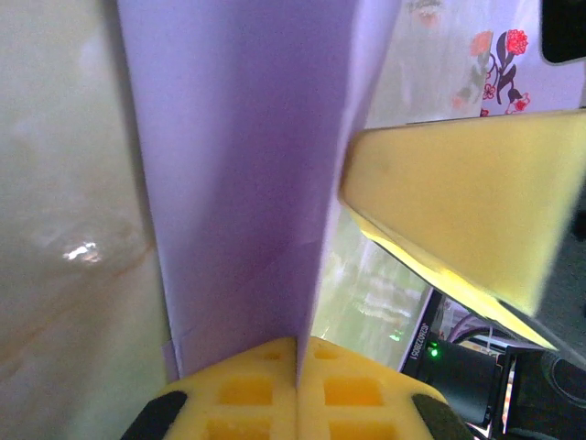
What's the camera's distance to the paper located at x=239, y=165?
The camera is 6.4 cm from the paper located at x=239, y=165.
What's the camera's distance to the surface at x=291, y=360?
The camera is 7.6 cm from the surface at x=291, y=360.
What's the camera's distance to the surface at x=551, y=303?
The camera is 6.2 cm from the surface at x=551, y=303.
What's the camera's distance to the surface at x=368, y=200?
The camera is 7.0 cm from the surface at x=368, y=200.
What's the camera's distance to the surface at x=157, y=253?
The camera is 6.0 cm from the surface at x=157, y=253.
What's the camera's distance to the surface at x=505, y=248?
The camera is 6.0 cm from the surface at x=505, y=248.
